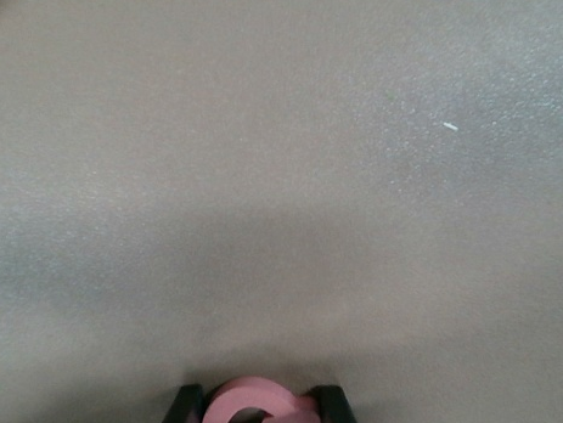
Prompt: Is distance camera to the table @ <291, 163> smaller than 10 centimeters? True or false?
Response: False

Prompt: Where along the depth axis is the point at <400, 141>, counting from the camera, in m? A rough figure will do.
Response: Looks like 0.14 meters.

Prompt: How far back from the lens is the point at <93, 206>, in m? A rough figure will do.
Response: Around 0.15 meters.

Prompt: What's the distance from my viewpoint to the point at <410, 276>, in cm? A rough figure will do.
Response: About 15 centimeters from the camera.

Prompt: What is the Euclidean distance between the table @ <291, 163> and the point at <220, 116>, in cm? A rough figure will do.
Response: I get 3 centimeters.

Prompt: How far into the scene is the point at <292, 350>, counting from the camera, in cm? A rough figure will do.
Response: It's about 15 centimeters away.

